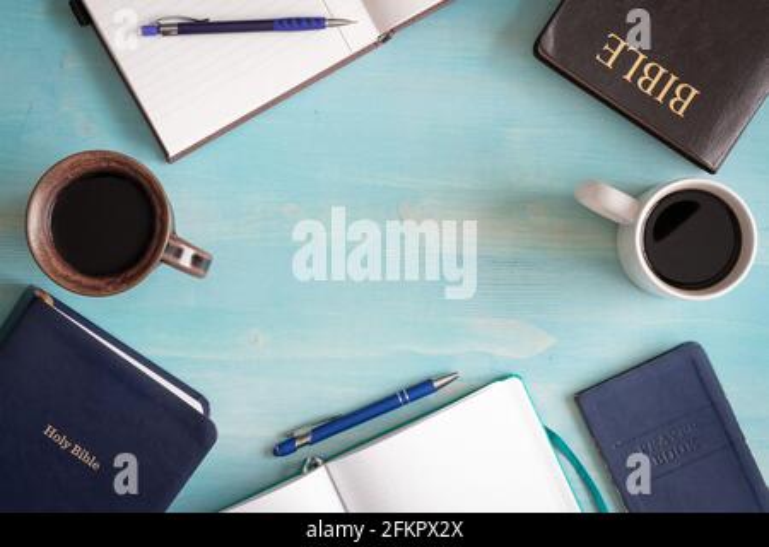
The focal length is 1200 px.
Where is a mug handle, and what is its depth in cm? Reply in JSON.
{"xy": [609, 202], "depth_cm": 74.9}
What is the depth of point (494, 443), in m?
0.804
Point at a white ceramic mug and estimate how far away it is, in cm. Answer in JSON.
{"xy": [636, 231], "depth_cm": 76.7}
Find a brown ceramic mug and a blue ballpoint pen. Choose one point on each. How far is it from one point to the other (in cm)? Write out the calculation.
Brown ceramic mug: pixel (105, 226), depth ≈ 75.8 cm
Blue ballpoint pen: pixel (240, 26), depth ≈ 78.1 cm
Gap in the image plane ≈ 15.5 cm
Depth gap = 78.1 - 75.8 = 2.3 cm
Distance = √(gap in the image plane² + depth gap²) = √(15.5² + 2.3²) = 15.7 cm
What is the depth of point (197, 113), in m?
0.787
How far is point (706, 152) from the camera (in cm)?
79.4
